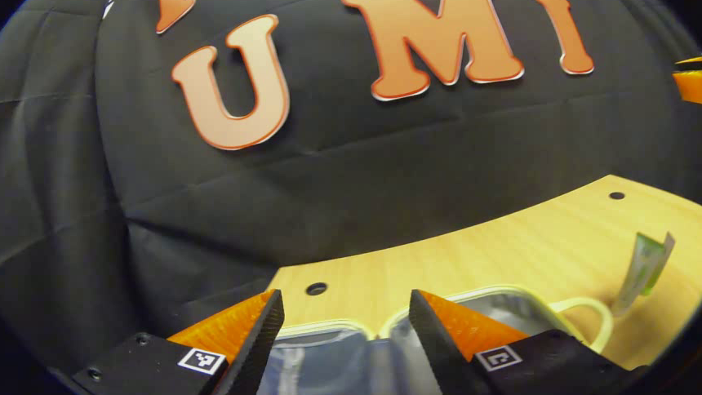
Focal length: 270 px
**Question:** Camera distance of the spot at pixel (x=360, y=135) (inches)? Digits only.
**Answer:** 20.2

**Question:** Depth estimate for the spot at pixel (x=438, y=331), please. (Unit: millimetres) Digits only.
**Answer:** 97

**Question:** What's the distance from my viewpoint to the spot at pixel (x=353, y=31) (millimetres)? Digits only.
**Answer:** 411

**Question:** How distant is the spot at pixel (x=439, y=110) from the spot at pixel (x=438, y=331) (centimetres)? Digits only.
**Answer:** 50.0

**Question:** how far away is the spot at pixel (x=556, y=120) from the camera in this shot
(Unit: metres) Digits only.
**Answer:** 0.496

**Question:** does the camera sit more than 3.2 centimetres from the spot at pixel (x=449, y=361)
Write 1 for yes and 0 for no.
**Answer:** 1

